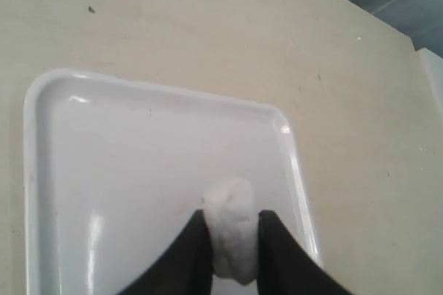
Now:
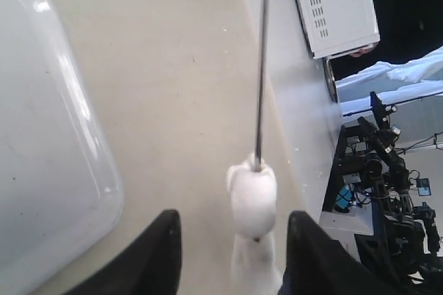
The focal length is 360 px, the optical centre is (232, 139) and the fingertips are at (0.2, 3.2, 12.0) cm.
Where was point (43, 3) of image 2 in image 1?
[287, 128]
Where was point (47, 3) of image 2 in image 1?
[288, 129]
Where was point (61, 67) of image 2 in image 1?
[292, 169]
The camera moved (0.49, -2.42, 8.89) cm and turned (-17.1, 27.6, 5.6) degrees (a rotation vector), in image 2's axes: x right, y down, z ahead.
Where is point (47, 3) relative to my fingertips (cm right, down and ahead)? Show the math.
Same point in image 1: (288, 129)
Lens distortion: small
Without the rotation = (288, 129) rotated by (17.1, -27.6, -5.6) degrees = (99, 15)
Parallax in x = 99 - 47 = 52 px
Pixels from centre = 99 - 232 = -133 px
Depth = (focal length * move right - pixels from centre * move ahead) / parallax = (360 * 0.49 - (-133) * 8.89) / 52 = (176.4 - (-1182.37)) / 52 = 1358.77 / 52 = 26.1 cm
Right of the camera ~ -13.2 cm
Down from the camera ~ -9.8 cm
From the fingertips = (right, down, depth) - fingertips = (-13.2, -9.8, 26.1) - (0.2, 3.2, 12.0) = (-13.4, -13.0, 14.1) cm
Would closing now pinch that exact spot? no
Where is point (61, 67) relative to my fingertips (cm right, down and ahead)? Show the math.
Same point in image 1: (292, 169)
Lens distortion: small
Without the rotation = (292, 169) rotated by (17.1, -27.6, -5.6) degrees = (109, 60)
Parallax in x = 109 - 61 = 48 px
Pixels from centre = 109 - 232 = -123 px
Depth = (focal length * move right - pixels from centre * move ahead) / parallax = (360 * 0.49 - (-123) * 8.89) / 48 = (176.4 - (-1093.47)) / 48 = 1269.87 / 48 = 26.5 cm
Right of the camera ~ -12.4 cm
Down from the camera ~ -5.2 cm
From the fingertips = (right, down, depth) - fingertips = (-12.4, -5.2, 26.5) - (0.2, 3.2, 12.0) = (-12.6, -8.4, 14.5) cm
Would closing now pinch that exact spot? no
